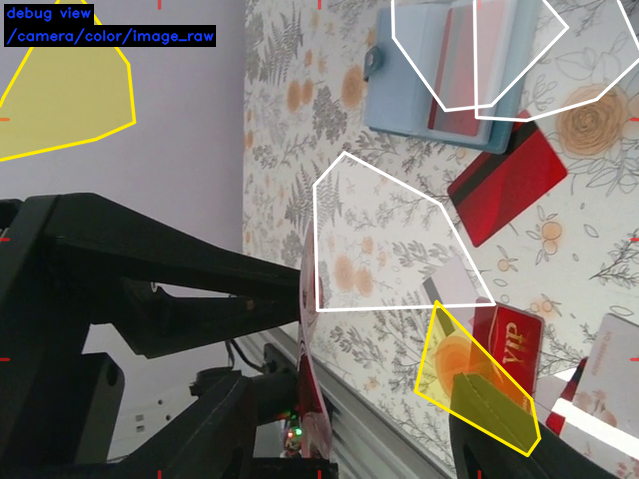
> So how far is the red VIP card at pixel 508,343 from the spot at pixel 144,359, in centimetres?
69.7
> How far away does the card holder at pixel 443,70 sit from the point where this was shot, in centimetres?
30.9
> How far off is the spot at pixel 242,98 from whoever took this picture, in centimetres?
79.3
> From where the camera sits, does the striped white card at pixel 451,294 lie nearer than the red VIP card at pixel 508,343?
No.
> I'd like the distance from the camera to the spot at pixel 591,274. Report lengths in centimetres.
22.9
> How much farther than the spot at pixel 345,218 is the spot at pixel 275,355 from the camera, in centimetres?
16.9
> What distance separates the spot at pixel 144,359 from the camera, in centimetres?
79.5
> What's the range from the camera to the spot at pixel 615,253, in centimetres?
21.7
